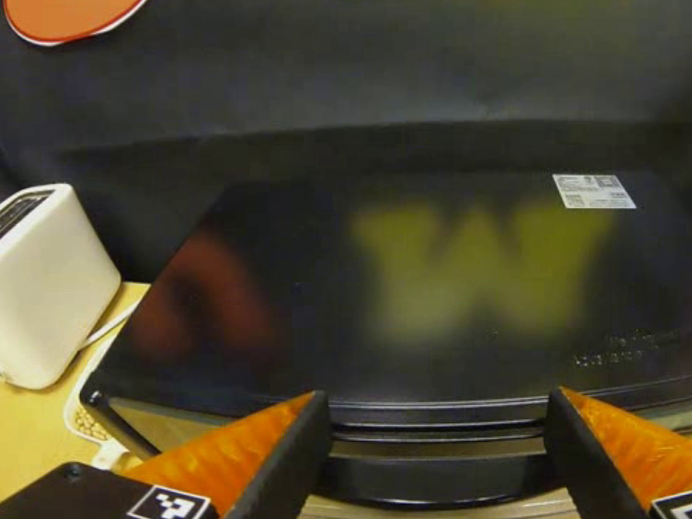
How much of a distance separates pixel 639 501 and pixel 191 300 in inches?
7.33

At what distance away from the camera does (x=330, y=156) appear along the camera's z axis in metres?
0.453

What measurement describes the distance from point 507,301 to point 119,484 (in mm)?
151

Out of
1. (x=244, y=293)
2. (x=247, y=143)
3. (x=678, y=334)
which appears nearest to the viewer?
(x=678, y=334)

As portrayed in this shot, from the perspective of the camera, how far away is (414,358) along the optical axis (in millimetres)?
154

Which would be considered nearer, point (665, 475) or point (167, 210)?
point (665, 475)

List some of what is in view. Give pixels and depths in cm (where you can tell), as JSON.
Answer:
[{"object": "white toaster", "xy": [24, 281]}, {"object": "black electric oven", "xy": [453, 302], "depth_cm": 17.5}]

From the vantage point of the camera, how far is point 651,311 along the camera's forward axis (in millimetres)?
149

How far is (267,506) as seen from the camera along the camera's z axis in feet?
0.306

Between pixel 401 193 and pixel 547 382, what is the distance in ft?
0.515

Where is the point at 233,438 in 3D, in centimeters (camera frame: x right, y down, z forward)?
(-3.4, 5.7, 11.8)

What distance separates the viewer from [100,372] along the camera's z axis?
0.543ft

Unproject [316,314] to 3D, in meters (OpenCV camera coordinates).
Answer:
(-0.012, 0.025, 0.181)

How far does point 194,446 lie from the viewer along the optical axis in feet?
0.366

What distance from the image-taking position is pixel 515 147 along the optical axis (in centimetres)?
41.9

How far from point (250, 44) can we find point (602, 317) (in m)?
0.408

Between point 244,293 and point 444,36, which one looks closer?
point 244,293

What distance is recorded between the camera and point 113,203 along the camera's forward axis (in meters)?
0.530
